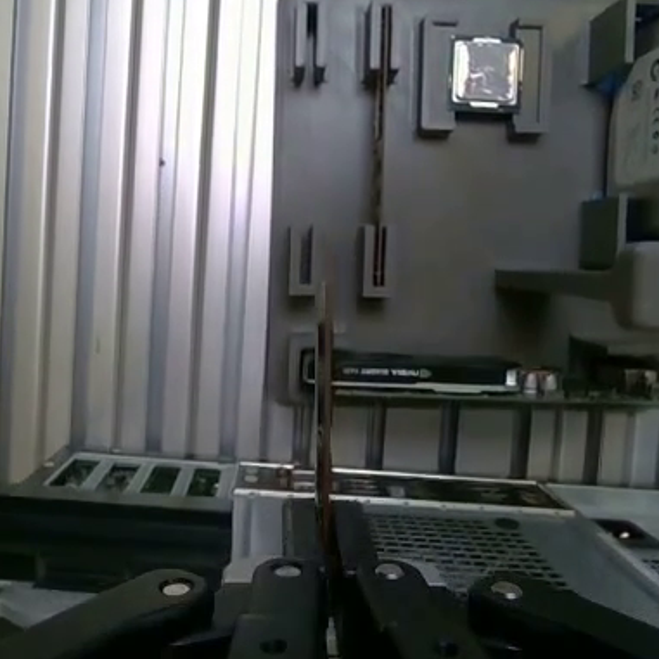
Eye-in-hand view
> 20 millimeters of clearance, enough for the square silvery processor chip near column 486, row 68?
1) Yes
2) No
2
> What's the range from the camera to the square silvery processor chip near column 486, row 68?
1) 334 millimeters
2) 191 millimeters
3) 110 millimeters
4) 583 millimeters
1
